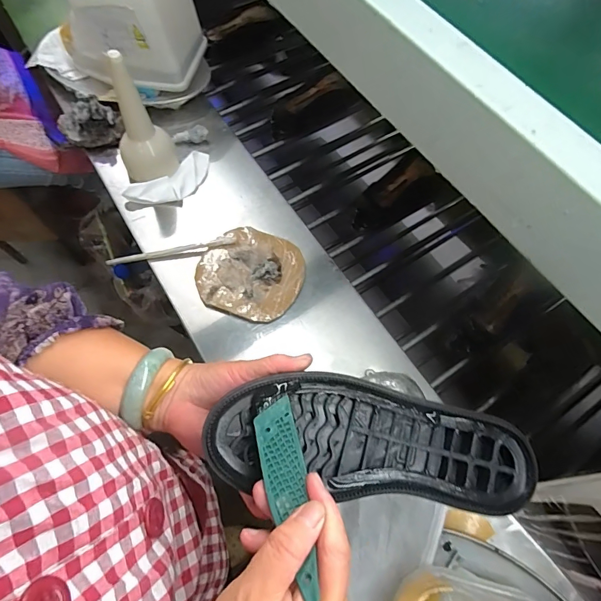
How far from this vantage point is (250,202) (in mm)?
674

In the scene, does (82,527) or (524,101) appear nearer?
(82,527)

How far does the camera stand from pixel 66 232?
1408mm

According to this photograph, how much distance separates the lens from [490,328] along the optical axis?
56.9cm

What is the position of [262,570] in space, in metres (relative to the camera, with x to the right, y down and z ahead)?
(-0.019, 0.137, 0.204)

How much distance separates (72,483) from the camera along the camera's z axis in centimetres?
21.3

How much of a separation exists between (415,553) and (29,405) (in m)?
0.417

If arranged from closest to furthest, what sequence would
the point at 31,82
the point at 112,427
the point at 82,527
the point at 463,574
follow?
the point at 82,527, the point at 112,427, the point at 463,574, the point at 31,82

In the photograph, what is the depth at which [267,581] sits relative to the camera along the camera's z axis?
0.201m

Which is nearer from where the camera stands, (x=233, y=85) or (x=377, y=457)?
(x=377, y=457)

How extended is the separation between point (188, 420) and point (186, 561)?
10.5 cm

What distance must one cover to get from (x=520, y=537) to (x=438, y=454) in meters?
0.309

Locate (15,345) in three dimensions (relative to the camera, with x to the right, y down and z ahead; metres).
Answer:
(-0.208, 0.033, 0.293)

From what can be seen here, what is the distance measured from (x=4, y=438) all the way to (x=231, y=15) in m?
0.939

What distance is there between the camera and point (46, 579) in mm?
189

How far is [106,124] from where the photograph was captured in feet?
2.336

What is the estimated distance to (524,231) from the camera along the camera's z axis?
1.043 feet

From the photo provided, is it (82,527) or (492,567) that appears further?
(492,567)

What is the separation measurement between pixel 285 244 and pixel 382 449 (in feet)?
1.279

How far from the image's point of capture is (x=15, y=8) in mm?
1273

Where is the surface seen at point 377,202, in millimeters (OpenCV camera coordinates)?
(128, -163, 668)

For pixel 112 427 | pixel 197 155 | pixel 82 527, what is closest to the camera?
pixel 82 527

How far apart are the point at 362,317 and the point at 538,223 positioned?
31.7cm
